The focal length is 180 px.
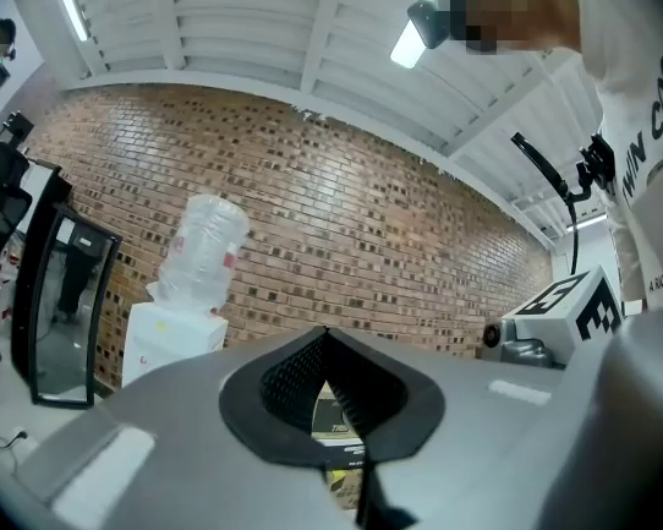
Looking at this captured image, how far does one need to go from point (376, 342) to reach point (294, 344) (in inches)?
1.69

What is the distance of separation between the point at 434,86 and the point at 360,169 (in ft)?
3.70

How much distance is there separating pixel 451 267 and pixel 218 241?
5.111 ft

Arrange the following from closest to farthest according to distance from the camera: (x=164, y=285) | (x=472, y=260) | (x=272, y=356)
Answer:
(x=272, y=356), (x=164, y=285), (x=472, y=260)

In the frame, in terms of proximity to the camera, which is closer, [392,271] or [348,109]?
[392,271]

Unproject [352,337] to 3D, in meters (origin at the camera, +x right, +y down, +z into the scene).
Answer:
(0.012, 0.040, 0.100)

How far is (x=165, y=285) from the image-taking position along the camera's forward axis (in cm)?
49.6

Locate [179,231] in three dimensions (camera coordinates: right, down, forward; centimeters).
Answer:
(-54.3, -10.5, 53.3)

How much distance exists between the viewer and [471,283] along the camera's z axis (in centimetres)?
139.7

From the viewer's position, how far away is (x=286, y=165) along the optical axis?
3.451 ft

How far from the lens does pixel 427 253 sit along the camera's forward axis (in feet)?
4.19

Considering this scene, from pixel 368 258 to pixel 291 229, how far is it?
497 millimetres

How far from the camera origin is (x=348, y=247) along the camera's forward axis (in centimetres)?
109.5

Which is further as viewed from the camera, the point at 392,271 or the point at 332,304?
the point at 392,271

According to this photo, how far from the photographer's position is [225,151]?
940 mm

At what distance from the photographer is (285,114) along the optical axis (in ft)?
3.62

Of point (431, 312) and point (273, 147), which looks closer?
point (273, 147)

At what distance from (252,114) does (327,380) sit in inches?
62.74

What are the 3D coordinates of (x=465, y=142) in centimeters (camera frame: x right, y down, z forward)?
(138.4, -119.6, 139.8)

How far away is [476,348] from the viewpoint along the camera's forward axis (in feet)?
4.37

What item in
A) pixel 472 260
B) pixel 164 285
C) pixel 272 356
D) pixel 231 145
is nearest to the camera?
pixel 272 356

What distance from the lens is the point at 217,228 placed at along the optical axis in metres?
0.57

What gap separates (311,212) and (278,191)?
237 mm
